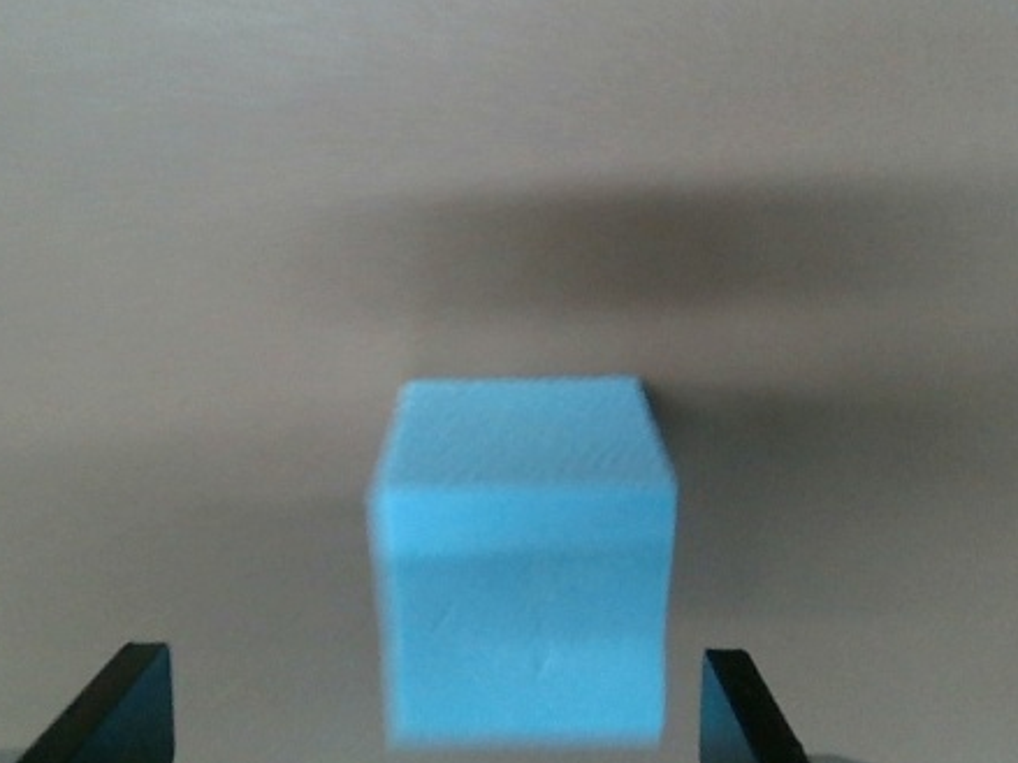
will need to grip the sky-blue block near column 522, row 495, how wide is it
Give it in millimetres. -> Looks like 54 mm.
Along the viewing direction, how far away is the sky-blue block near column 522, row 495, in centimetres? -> The camera is 15.8 cm from the sky-blue block near column 522, row 495.
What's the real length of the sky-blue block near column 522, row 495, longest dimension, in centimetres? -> Maybe 8.0 cm.
